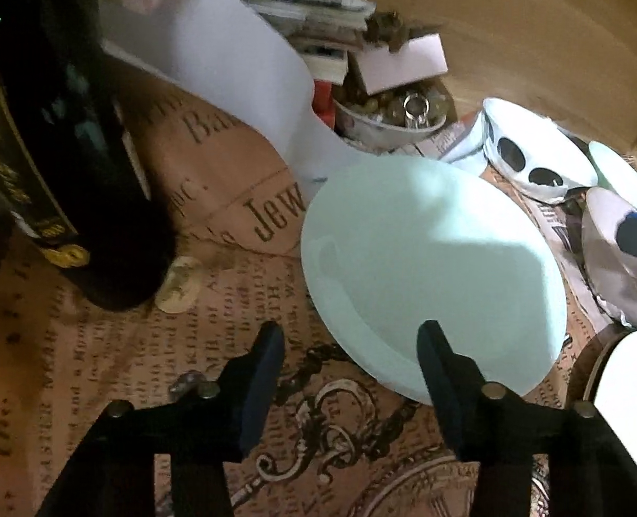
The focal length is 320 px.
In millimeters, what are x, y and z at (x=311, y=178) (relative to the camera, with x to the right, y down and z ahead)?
(-5, -52, 206)

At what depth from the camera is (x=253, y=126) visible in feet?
0.501

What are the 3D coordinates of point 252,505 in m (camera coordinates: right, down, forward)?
(-0.032, 0.107, 0.108)

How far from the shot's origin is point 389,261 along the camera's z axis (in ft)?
0.635

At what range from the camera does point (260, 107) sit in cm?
15.3

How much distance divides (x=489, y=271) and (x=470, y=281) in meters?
0.020

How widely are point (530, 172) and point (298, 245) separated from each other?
8.27 inches

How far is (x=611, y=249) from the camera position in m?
0.150

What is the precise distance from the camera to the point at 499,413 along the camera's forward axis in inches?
2.51

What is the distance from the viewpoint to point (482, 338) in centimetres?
16.8

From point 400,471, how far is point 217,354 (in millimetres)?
104

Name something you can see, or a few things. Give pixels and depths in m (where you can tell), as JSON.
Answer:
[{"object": "dark wine bottle", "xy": [37, 116]}, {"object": "pale green plate", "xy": [431, 264], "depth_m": 0.196}]

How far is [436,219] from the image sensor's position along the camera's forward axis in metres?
0.220

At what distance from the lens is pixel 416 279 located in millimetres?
188

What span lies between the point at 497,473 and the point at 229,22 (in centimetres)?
19.5

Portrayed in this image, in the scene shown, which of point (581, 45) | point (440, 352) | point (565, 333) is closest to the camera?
point (440, 352)

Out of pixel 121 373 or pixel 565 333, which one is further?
pixel 565 333

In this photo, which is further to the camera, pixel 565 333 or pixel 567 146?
pixel 567 146
